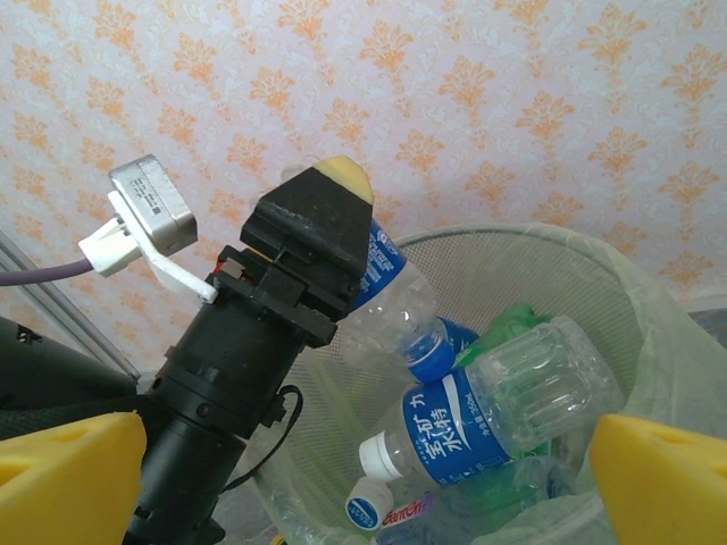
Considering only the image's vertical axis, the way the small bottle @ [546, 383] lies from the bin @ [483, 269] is down.
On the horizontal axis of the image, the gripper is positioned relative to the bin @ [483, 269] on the left.
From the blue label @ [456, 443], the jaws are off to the left as seen in the photo.
